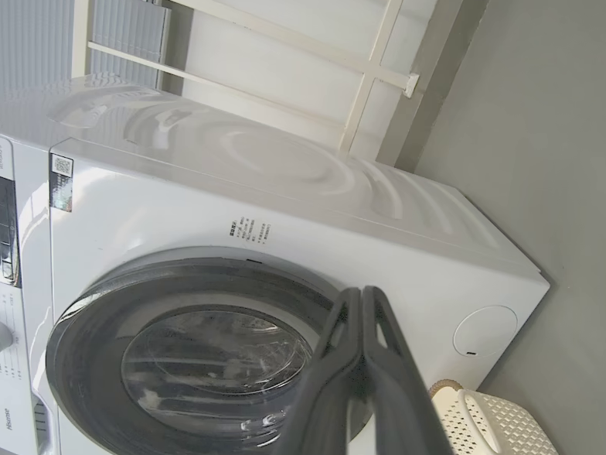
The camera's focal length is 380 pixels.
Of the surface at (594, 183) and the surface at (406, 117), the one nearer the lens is the surface at (594, 183).
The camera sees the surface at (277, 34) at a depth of 106 centimetres.
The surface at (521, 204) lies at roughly 67 centimetres from the camera.
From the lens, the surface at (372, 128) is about 123 centimetres away.
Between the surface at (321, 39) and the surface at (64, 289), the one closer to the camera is the surface at (64, 289).
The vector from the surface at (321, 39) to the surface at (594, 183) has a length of 84 centimetres.
